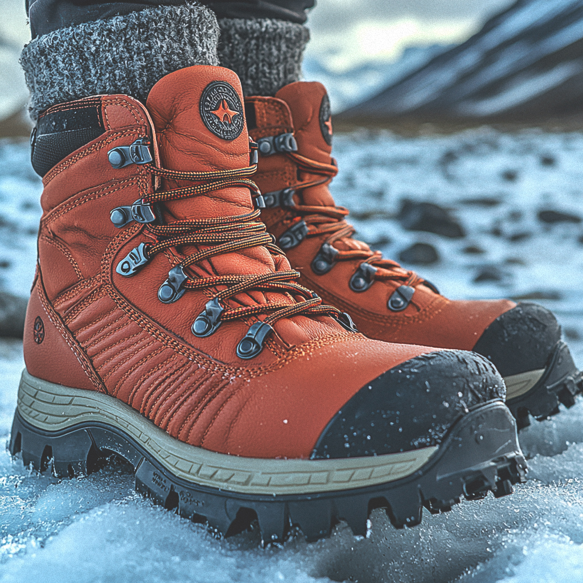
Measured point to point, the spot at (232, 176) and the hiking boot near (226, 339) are 92 mm apart.
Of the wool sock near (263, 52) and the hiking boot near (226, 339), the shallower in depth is the hiking boot.
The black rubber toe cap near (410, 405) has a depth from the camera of 426 mm.
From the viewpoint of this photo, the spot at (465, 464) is 414 mm away.
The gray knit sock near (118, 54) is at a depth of 499 mm.
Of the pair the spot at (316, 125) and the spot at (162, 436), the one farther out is the spot at (316, 125).
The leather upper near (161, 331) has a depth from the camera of 483 mm.
